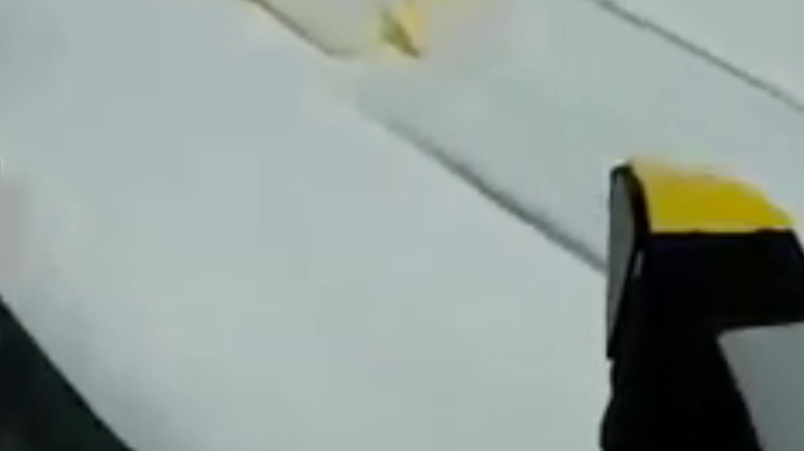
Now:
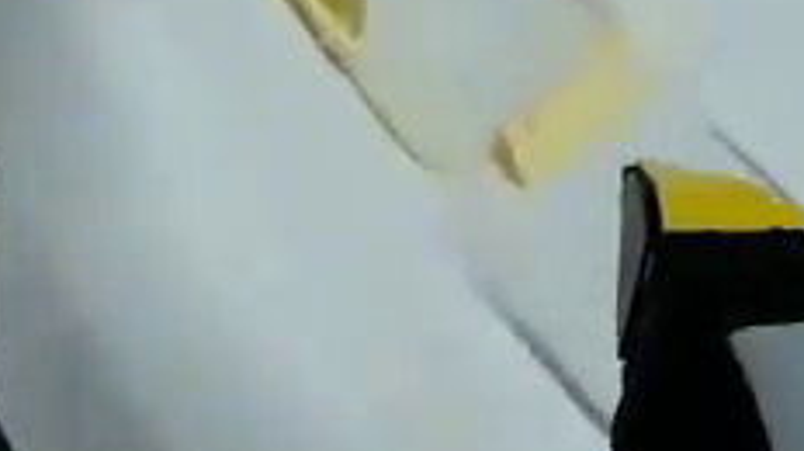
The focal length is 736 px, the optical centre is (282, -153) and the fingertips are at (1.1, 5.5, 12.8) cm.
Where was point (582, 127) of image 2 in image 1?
[459, 5]
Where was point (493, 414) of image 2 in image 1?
[431, 224]
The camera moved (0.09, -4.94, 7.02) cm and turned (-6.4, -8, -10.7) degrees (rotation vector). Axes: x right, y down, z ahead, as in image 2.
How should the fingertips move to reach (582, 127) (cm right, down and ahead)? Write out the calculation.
Match in image 1: (459, 5)
Lens distortion: too large to triangulate
Depth ~ 23.5 cm
Right of the camera ~ 10.8 cm
Down from the camera ~ 10.1 cm
Offset = (right, down, depth) - fingertips = (10.8, 10.1, 23.5) - (1.1, 5.5, 12.8) = (9.7, 4.6, 10.7) cm
Between the fingers? no
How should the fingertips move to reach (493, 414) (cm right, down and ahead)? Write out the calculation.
Match in image 1: (431, 224)
Lens distortion: too large to triangulate
Depth ~ 16.3 cm
Right of the camera ~ 6.2 cm
Down from the camera ~ 16.8 cm
Offset = (right, down, depth) - fingertips = (6.2, 16.8, 16.3) - (1.1, 5.5, 12.8) = (5.1, 11.3, 3.5) cm
Between the fingers? no
